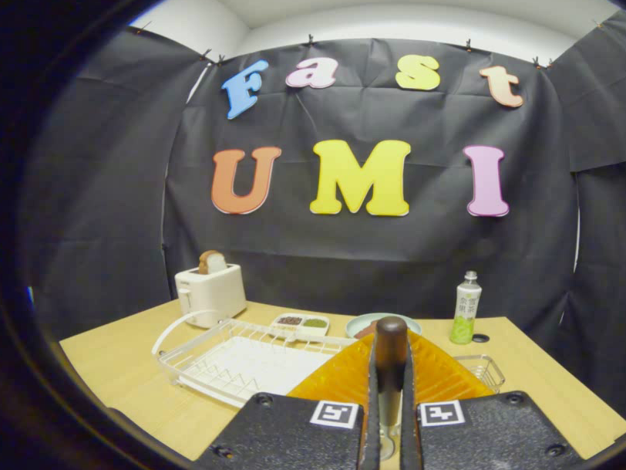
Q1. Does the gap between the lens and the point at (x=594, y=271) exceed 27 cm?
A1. yep

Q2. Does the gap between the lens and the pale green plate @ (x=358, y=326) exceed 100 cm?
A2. nope

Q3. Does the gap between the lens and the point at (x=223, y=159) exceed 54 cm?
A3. yep

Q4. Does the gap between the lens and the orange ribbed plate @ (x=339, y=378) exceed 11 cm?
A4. nope

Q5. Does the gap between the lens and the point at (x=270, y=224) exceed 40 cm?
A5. yep

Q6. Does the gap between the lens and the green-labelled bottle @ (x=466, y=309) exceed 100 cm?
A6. nope

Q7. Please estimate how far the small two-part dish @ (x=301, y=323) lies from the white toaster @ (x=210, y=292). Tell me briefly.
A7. approx 27.1 cm

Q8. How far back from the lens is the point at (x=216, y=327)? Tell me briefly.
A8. Roughly 51.2 cm from the viewpoint.

